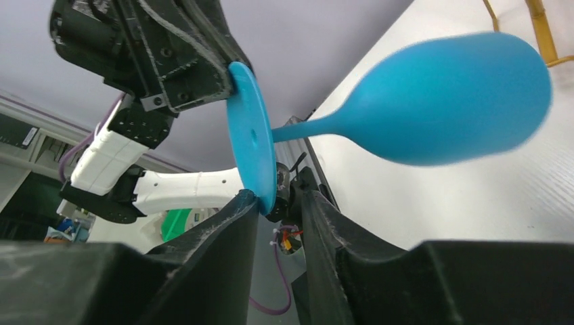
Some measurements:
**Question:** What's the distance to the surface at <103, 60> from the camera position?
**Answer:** Around 26 centimeters.

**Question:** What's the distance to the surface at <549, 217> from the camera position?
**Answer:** Around 28 centimeters.

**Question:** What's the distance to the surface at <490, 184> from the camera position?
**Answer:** Around 33 centimeters.

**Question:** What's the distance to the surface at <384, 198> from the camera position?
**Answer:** Around 44 centimeters.

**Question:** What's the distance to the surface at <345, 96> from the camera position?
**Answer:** Around 63 centimeters.

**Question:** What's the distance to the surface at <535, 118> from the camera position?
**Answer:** Around 16 centimeters.

